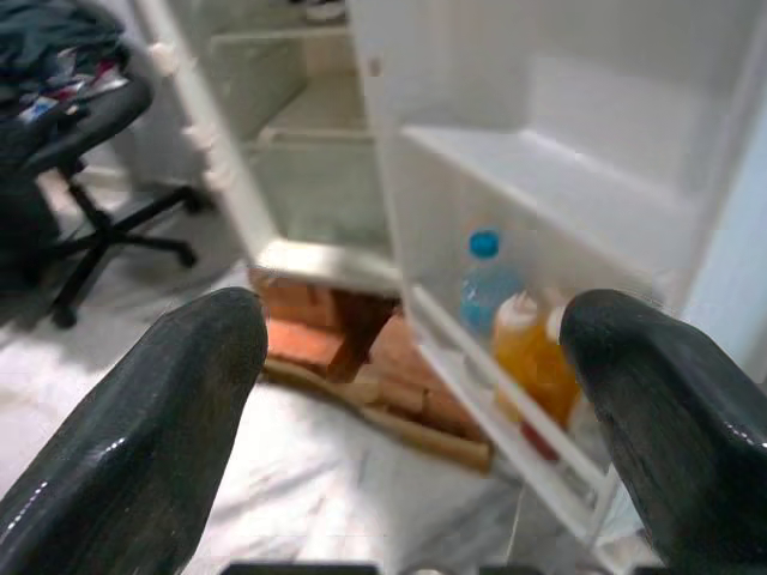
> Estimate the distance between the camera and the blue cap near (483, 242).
0.488 m, roughly.
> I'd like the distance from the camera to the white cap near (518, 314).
About 0.470 m from the camera.
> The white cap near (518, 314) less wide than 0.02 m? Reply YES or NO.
NO.
